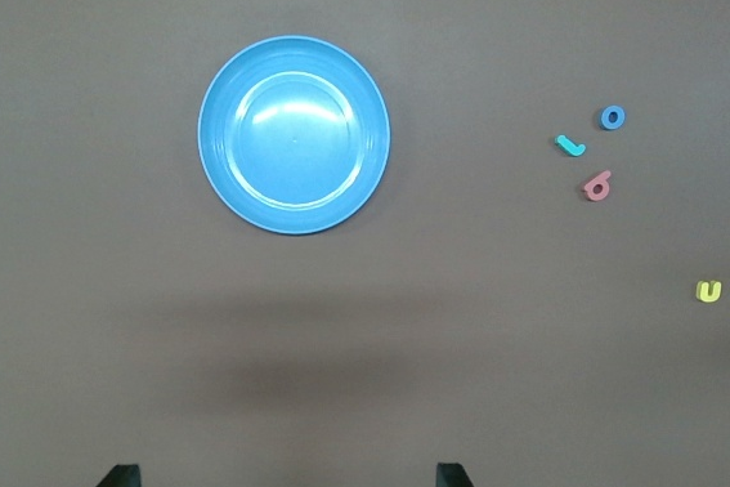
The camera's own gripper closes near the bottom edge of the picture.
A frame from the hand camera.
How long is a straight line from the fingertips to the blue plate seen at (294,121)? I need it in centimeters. approximately 43.6 centimeters
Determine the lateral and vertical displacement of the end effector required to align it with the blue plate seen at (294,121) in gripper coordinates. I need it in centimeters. 2.0 centimeters left, 20.3 centimeters up
